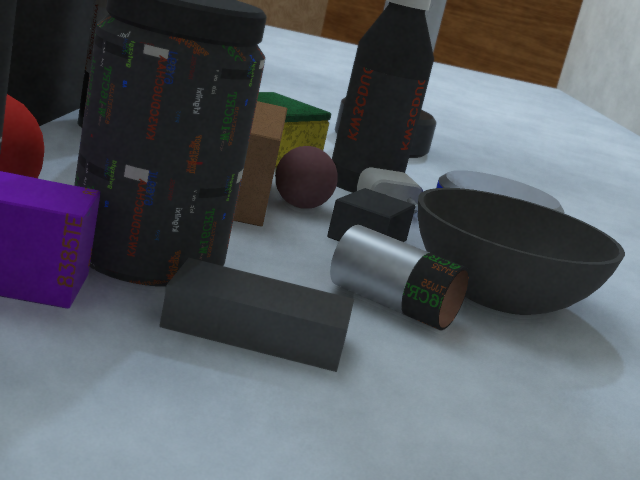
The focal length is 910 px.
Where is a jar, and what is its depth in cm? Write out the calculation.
Location: (168, 131)
Edge pixels: (82, 127), (246, 150)
Size in pixels = √((246 − 82)² + (150 − 127)²) = 166 px
True size ≈ 7.4 cm
Distance = focal length × true size / size in pixels = 910 × 7.4 / 166 = 40.6 cm
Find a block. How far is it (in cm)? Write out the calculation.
Location: (257, 313)
Edge pixels: (166, 290), (345, 335)
Size in pixels = √((345 − 166)² + (335 − 290)²) = 185 px
True size ≈ 7.6 cm
Distance = focal length × true size / size in pixels = 910 × 7.6 / 185 = 37.4 cm
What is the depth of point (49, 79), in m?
0.628
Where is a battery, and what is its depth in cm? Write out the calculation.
Location: (399, 276)
Edge pixels: (334, 251), (462, 302)
Size in pixels = √((462 − 334)² + (302 − 251)²) = 138 px
True size ≈ 6.8 cm
Distance = focal length × true size / size in pixels = 910 × 6.8 / 138 = 44.8 cm
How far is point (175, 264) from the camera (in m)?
0.409
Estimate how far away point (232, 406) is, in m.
0.329
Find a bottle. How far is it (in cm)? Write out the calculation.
Location: (385, 93)
Edge pixels: (348, 86), (422, 103)
Size in pixels = √((422 − 348)² + (103 − 86)²) = 76 px
True size ≈ 5.3 cm
Distance = focal length × true size / size in pixels = 910 × 5.3 / 76 = 63.5 cm
